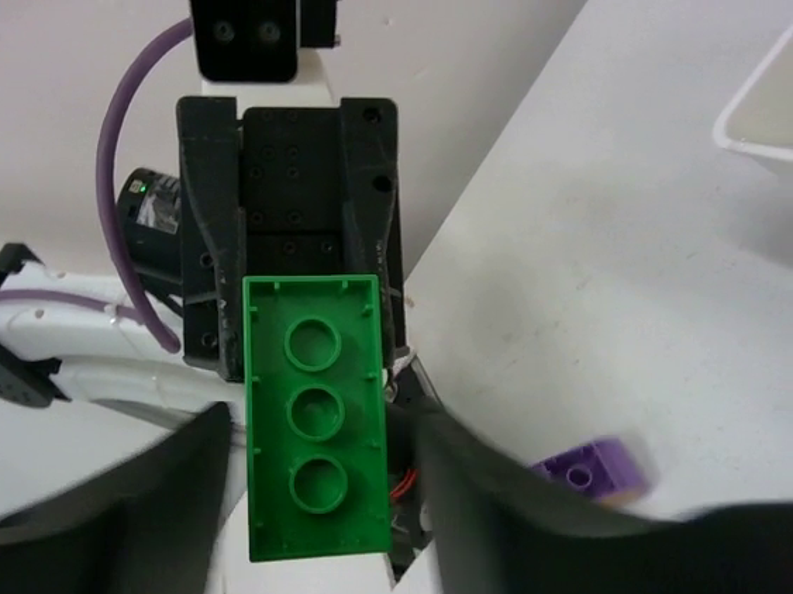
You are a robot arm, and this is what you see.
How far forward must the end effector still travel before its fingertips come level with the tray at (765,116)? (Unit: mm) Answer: 148
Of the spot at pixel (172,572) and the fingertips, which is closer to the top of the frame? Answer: the fingertips
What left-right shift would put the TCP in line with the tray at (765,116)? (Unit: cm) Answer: right 19.1
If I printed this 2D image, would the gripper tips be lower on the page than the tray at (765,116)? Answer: yes
